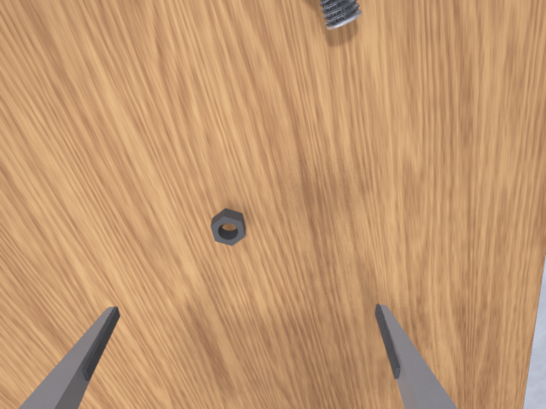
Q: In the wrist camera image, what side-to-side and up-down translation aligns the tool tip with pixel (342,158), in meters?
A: Shift it 0.048 m right and 0.002 m up.
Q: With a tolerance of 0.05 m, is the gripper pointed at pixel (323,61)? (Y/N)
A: N
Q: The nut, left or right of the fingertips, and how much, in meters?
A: Should be 0.022 m left.
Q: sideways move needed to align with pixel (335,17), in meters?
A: It comes to 0.035 m right.
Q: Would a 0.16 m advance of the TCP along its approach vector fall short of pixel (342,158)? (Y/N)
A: N
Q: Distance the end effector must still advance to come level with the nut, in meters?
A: 0.114 m or so.
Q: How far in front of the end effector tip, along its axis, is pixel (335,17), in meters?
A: 0.097 m.
